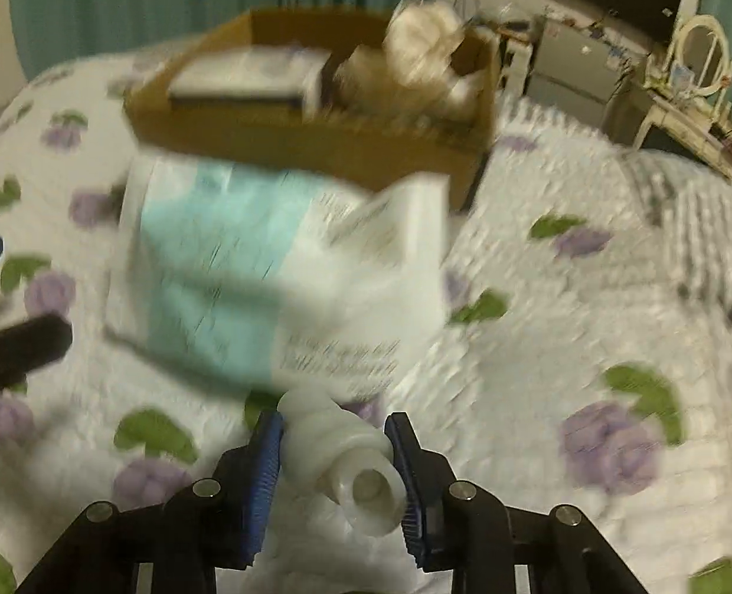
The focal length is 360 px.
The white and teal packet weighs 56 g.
Looking at this photo, what's the depth of the surface at x=283, y=141? Answer in a sentence. Answer: The photo places the surface at x=283, y=141 at a depth of 6.6 inches.
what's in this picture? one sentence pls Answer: A gripper holds a small white plastic-looking part above a floral bedspread, with a white and teal packet and an open cardboard box behind it and furniture in the background.
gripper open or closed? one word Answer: Closed
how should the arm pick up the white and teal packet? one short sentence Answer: Pinch it gently by an edge, since it looks soft and could crumple.
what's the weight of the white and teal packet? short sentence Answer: The white and teal packet weighs 56 g.
Give me the depth of the surface at x=305, y=58. Answer in a sentence. Answer: The estimated depth of the surface at x=305, y=58 from the camera is 6.2 inches.
Looking at this photo, what's the depth of the surface at x=65, y=170? Answer in a sentence. Answer: From where the picture was taken, the surface at x=65, y=170 is about 9.0 inches away.
Which of the surface at x=356, y=179 and the point at pixel x=341, y=455 is at the greater distance from the camera? Answer in a sentence. Answer: Between the surface at x=356, y=179 and the point at pixel x=341, y=455, the more distant from the lens is the surface at x=356, y=179.
